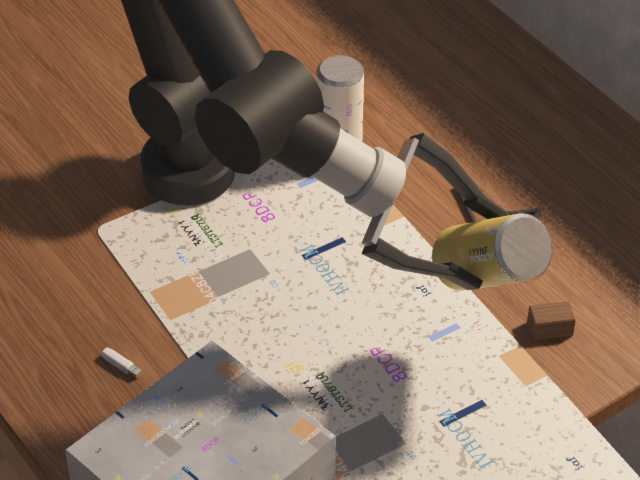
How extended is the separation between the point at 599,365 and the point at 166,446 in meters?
0.47

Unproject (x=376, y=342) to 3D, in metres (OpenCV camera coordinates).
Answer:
(0.060, 0.108, 1.844)

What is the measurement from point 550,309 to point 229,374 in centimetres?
35.6

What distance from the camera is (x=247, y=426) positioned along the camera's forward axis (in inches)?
66.24

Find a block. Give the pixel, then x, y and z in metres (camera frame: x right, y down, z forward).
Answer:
(551, 320), at (0.242, 0.084, 1.832)

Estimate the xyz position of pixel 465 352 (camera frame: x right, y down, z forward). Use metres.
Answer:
(0.153, 0.118, 1.835)

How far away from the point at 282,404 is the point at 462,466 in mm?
192

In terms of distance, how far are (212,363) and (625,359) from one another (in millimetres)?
437

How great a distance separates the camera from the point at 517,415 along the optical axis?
177.8 cm

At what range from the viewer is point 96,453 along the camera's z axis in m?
1.66

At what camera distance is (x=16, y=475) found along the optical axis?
2.60 m

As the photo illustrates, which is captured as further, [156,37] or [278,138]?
[156,37]

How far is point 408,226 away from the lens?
1962mm

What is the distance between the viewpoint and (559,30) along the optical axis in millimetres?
2192

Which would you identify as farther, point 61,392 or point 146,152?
point 146,152

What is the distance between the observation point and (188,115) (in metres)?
1.89

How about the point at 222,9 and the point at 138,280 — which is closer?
the point at 222,9

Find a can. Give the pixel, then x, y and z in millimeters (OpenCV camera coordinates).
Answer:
(496, 250), at (167, 10, 1656)

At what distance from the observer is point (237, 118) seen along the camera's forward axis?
156.4 centimetres
